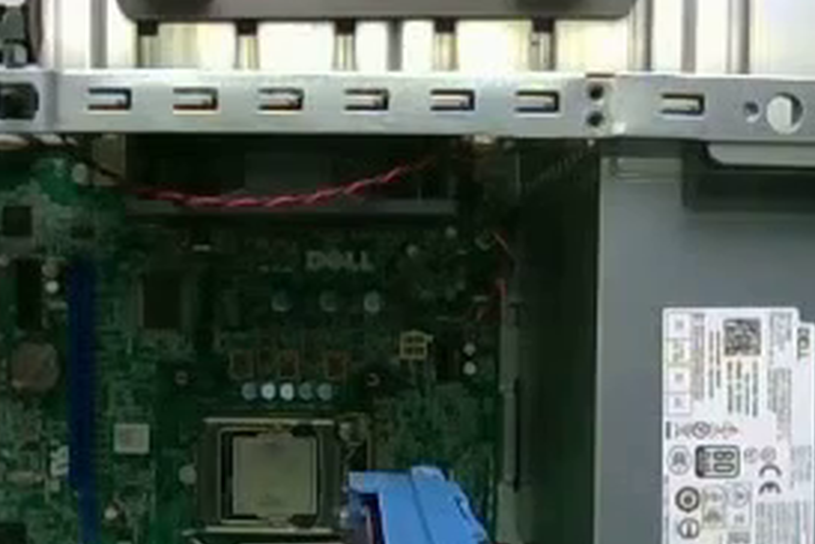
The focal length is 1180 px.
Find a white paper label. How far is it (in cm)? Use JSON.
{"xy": [738, 363], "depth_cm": 32.1}
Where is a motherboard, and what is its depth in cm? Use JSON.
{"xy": [141, 384], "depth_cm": 45.7}
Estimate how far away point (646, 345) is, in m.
0.320
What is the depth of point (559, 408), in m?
0.383
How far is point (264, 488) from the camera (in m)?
0.455
